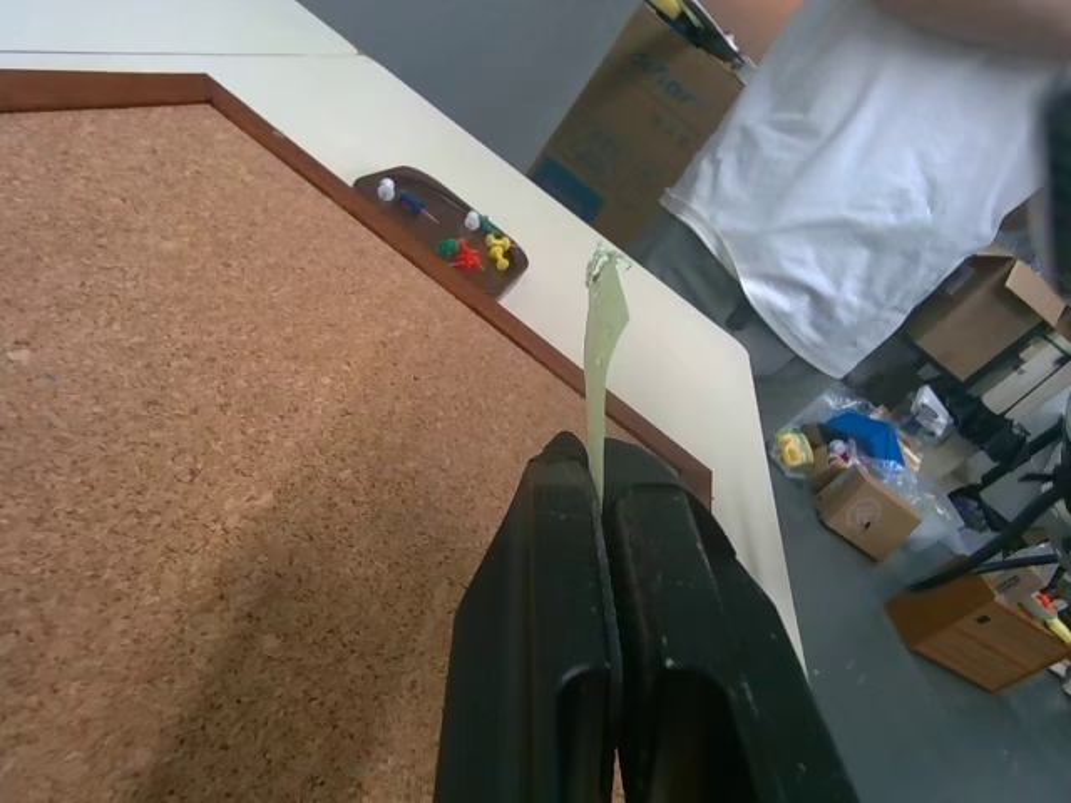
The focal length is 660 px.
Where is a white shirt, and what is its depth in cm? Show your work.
Pixel: (871, 168)
Edges: (761, 66), (976, 250)
Span in the image = √((976 − 761)² + (250 − 66)²) = 283 px
Actual span ≈ 30.6 cm
Depth = focal length × actual span / span in the image = 660 × 30.6 / 283 = 71.4 cm
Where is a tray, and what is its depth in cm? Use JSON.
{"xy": [439, 226], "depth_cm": 33.6}
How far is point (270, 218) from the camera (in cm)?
24.6
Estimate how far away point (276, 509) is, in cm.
15.8
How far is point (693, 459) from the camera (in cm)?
32.1
